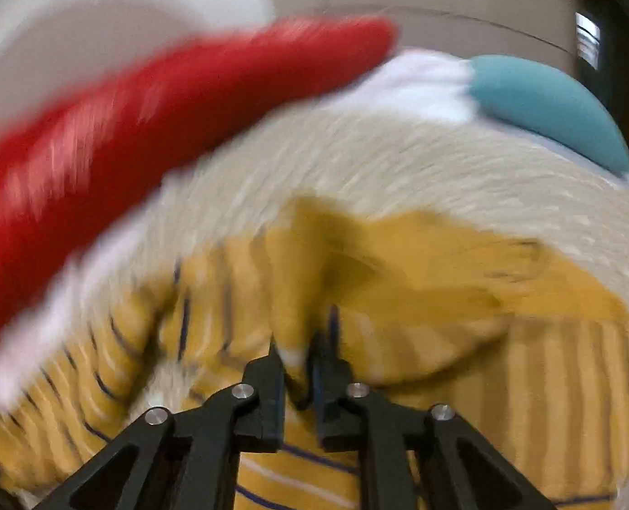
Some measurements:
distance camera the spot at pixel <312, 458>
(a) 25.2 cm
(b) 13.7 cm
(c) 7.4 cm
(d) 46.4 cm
(b) 13.7 cm
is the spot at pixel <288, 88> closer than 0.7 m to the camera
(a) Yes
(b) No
(a) Yes
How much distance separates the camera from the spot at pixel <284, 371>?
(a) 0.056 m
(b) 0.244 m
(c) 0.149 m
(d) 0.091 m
(d) 0.091 m
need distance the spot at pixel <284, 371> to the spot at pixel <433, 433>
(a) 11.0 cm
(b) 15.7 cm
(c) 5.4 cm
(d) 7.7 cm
(c) 5.4 cm
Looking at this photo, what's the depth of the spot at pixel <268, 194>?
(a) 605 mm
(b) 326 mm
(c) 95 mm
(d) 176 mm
(b) 326 mm
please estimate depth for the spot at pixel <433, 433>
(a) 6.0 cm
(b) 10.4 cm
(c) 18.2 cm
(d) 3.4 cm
(a) 6.0 cm
